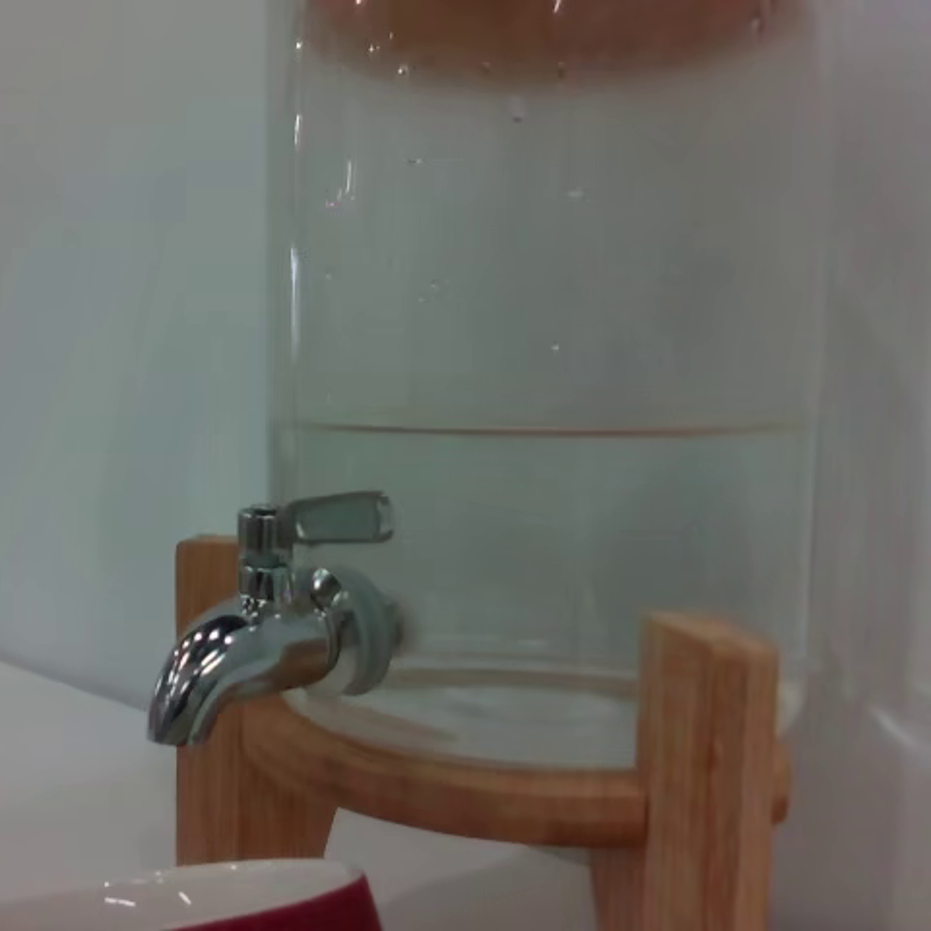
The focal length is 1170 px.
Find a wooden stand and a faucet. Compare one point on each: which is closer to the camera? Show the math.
Wooden stand: at (674, 829), depth ~ 25.6 cm
Faucet: at (307, 625), depth ~ 28.2 cm
Comparison: 25.6 < 28.2
Answer: wooden stand
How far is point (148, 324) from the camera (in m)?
0.64
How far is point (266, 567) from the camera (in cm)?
28.0
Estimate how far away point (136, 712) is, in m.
0.70
